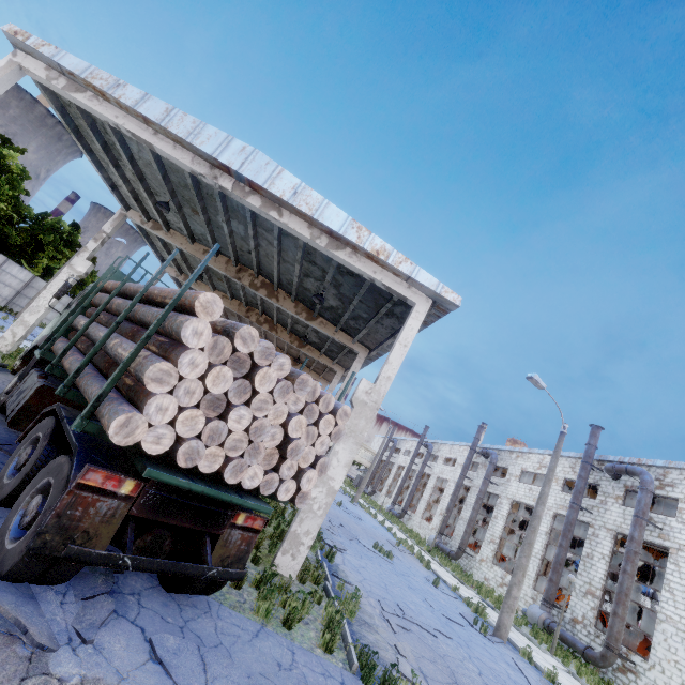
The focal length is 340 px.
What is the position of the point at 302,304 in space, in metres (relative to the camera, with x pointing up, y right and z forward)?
(1.85, -1.95, 16.64)

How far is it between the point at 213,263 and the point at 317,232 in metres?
8.39

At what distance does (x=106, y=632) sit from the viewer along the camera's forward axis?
3.69 m

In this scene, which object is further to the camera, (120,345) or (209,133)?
(209,133)

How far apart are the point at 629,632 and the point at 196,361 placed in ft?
140

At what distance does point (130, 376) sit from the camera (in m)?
4.26

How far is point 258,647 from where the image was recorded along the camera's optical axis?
483cm

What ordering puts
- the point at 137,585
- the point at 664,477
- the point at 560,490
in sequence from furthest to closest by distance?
the point at 560,490 > the point at 664,477 > the point at 137,585

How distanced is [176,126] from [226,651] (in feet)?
37.5

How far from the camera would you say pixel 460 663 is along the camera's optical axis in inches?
333

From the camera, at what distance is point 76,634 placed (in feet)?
11.4

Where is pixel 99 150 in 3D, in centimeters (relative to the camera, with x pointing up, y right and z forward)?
(704, -893, 1255)

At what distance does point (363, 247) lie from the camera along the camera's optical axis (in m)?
9.59

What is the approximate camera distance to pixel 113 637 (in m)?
3.67

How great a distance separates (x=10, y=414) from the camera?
568 centimetres

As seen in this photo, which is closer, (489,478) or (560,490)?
(560,490)

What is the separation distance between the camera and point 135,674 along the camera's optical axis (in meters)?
3.39

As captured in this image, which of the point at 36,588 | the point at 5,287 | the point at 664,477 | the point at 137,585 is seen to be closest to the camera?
the point at 36,588

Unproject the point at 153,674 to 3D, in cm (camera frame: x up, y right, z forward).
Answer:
(-340, -193, 350)

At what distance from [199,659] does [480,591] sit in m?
23.1

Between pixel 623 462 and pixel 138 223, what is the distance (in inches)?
1201

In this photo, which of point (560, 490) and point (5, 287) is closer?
point (560, 490)

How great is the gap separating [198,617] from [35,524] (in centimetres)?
254
